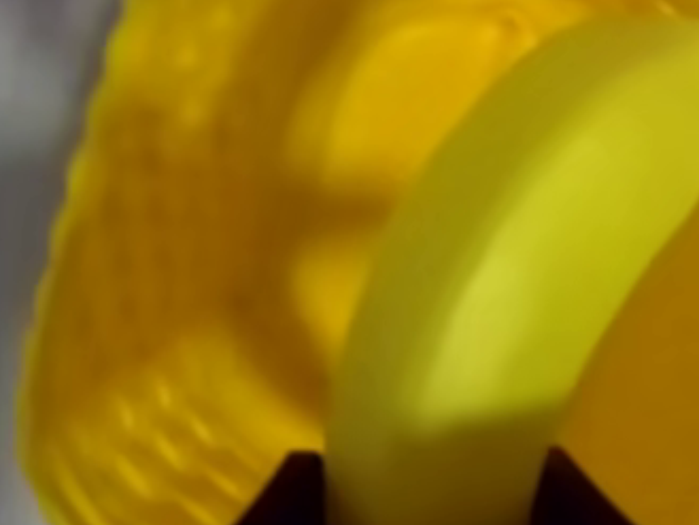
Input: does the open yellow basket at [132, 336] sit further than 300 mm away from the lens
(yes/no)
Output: No
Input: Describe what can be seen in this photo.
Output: This is a blurry close-up of a smooth yellow-green object in front of a bright yellow, textured container. Two dark gripper tips show at the bottom edge, and a strip of grey surface is visible on the left.
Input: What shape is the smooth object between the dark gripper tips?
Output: It is a curved, arc-like shape that bends toward the right as it rises.
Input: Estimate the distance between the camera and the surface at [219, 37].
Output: 235 mm
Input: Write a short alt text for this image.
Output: Blurry wrist-camera view of a gripper around a curved yellow-green item by a yellow basket.
